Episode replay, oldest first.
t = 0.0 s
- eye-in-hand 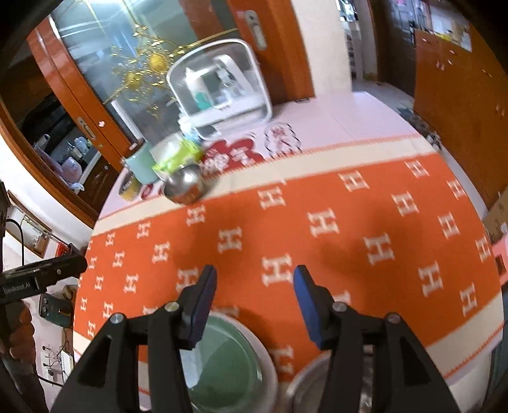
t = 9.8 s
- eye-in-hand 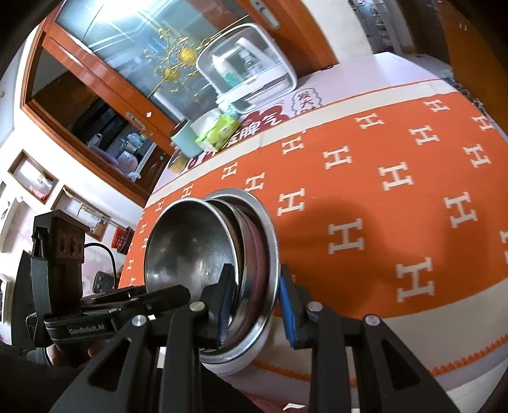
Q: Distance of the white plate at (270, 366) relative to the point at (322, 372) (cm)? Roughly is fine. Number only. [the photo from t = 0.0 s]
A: 7
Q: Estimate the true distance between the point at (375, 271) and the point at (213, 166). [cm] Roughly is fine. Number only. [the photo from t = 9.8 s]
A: 49
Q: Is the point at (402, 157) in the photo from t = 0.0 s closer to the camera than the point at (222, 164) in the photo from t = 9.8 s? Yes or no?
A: yes
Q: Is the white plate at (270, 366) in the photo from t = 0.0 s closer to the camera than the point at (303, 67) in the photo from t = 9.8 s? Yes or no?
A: yes
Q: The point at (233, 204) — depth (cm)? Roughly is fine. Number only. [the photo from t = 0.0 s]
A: 41
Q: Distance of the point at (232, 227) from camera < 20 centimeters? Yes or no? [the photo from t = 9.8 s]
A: yes
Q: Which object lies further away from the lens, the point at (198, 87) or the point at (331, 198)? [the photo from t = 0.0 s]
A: point at (198, 87)
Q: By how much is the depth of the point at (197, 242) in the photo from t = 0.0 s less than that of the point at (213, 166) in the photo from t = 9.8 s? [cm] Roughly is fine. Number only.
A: 17
